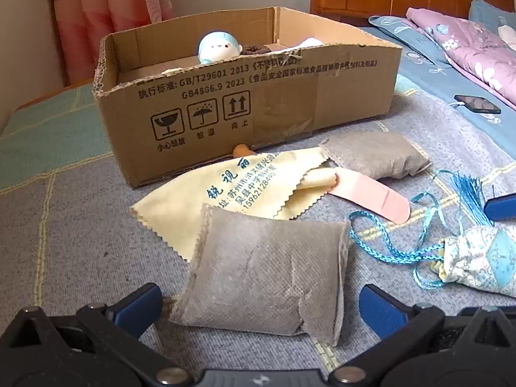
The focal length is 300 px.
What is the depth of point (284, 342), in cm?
13.4
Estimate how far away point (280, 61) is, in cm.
18.4
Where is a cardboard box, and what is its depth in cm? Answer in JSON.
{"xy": [170, 122], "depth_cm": 17.9}
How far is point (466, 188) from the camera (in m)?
0.207
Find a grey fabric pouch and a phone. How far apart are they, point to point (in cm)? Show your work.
Grey fabric pouch: pixel (260, 275), depth ≈ 13.3 cm
Phone: pixel (477, 104), depth ≈ 58.2 cm
Gap in the image plane ≈ 62.6 cm
Depth gap = 58.2 − 13.3 = 44.9 cm
Straight-line distance = √(gap in the image plane² + depth gap²) = √(62.6² + 44.9²) = 77.0 cm
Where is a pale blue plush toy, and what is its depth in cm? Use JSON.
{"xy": [218, 46], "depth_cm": 27.8}
